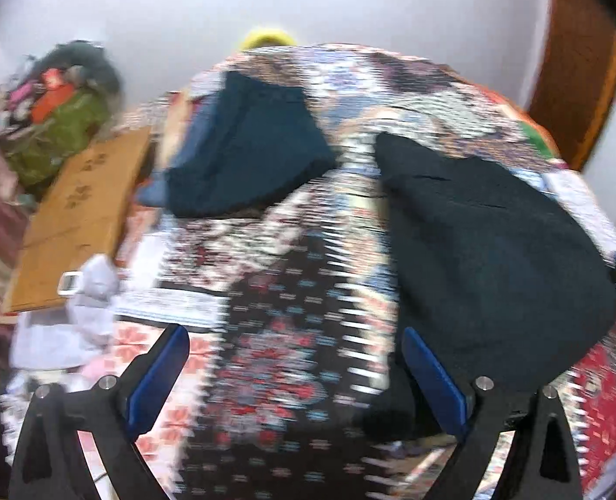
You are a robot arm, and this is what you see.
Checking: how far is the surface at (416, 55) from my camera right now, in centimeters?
Somewhere near 127.9 cm.
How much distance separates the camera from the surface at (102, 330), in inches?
The camera is 11.2 in from the surface at (102, 330).
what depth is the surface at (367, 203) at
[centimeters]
Somewhere near 23.5 cm.
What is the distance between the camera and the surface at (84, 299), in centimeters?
Depth: 27.3 cm.
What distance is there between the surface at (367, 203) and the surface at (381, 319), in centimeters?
The distance is about 11.9 cm.
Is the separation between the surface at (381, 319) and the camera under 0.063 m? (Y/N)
N
